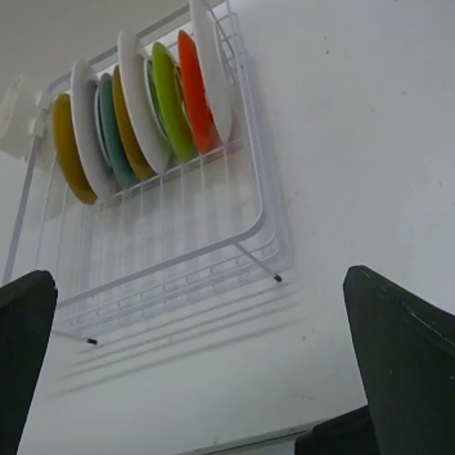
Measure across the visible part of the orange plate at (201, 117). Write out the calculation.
True span ≈ 13.9 cm
Edge pixels: (179, 34), (207, 150)
Span in pixels = √((207 - 179)² + (150 - 34)²) = 119 px
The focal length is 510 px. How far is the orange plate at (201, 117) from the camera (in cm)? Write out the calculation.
Depth = focal length × true span / span in pixels = 510 × 13.9 / 119 = 59.6 cm
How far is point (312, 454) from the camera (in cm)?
27.2
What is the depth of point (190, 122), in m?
0.584
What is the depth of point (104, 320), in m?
0.599
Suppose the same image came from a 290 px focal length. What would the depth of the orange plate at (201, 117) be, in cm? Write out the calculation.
Depth = focal length × true span / span in pixels = 290 × 13.9 / 119 = 33.9 cm
